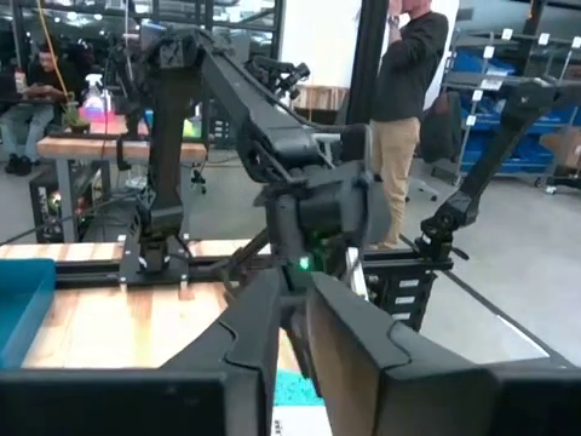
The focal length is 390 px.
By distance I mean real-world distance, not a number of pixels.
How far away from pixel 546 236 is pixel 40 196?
4.01 metres

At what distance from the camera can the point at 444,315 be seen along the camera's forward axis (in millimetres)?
2274

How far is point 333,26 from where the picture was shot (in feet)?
15.56

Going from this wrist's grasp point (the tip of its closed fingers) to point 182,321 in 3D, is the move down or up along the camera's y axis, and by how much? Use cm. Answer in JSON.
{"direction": "down", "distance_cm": 15.0}

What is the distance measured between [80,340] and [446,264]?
742mm

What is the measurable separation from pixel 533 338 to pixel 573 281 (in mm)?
998

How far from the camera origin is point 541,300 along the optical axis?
251.0 centimetres

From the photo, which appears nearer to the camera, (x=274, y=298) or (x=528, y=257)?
(x=274, y=298)

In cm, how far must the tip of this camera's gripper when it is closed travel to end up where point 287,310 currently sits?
30.1

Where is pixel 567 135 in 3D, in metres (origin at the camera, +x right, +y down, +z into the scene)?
(3.112, -0.936, 4.654)

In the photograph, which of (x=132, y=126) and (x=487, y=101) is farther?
(x=487, y=101)

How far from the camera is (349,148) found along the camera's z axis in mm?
724

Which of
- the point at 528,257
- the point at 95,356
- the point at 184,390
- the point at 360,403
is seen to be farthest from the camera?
the point at 528,257

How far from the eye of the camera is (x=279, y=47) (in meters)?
4.76

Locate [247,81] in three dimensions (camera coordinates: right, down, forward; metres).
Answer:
(-0.052, -0.163, 0.467)

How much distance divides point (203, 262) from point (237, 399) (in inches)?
30.43

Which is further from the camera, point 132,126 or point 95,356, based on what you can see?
point 132,126

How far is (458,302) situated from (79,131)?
2.34 meters

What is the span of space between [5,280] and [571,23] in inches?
227.52

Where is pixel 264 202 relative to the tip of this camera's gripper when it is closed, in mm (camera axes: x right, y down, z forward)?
(-31, -36, 318)

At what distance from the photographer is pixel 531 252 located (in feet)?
10.45

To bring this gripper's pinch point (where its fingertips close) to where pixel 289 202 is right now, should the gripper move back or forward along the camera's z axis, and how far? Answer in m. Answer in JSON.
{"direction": "forward", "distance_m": 0.288}

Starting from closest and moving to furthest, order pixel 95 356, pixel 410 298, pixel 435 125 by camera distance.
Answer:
pixel 95 356 < pixel 410 298 < pixel 435 125

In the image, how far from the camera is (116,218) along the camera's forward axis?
8.580 feet

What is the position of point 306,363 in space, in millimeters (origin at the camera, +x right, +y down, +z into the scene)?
(17, 163, 438)

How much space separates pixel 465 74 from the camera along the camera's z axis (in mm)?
4273

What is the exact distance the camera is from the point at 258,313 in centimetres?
7.7
